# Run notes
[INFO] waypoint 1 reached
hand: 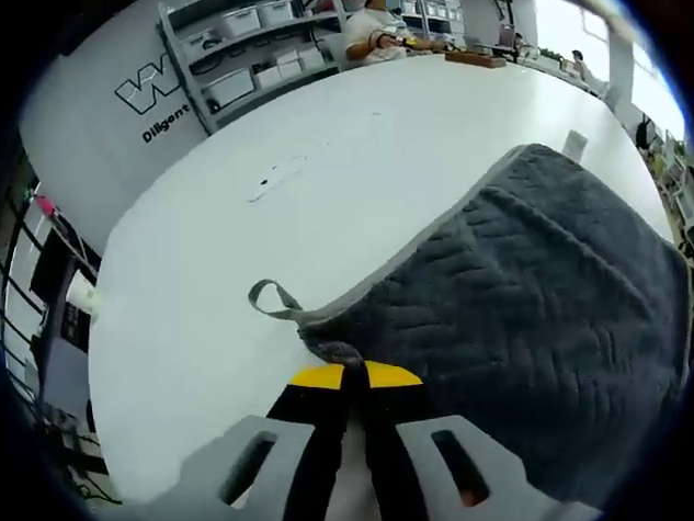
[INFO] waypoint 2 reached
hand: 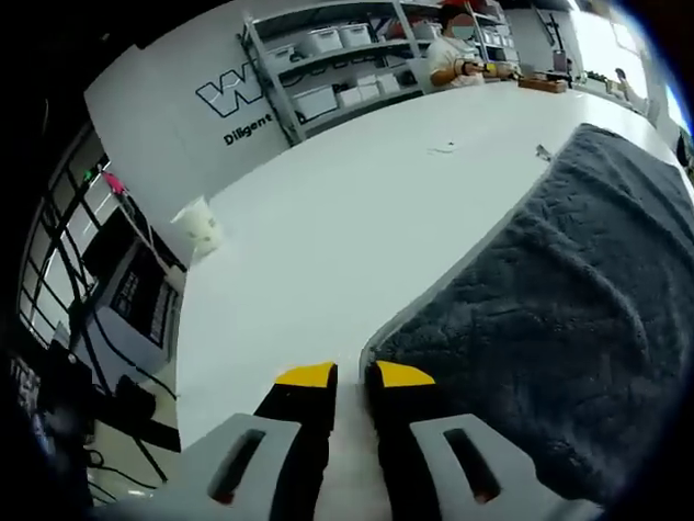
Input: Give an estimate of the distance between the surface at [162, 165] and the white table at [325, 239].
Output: Approximately 2647 mm
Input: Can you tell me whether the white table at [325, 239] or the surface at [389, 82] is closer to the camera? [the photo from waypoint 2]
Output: The white table at [325, 239]
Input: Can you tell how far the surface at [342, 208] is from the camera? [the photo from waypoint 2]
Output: Approximately 291 mm
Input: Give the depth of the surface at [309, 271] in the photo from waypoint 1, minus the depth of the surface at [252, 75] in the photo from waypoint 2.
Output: -1483 mm
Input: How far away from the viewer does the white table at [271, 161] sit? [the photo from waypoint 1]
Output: Approximately 317 mm
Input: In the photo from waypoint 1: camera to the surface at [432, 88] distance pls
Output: Approximately 411 mm
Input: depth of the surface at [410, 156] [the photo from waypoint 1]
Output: Approximately 241 mm
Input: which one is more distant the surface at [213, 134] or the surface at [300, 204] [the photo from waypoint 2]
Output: The surface at [213, 134]
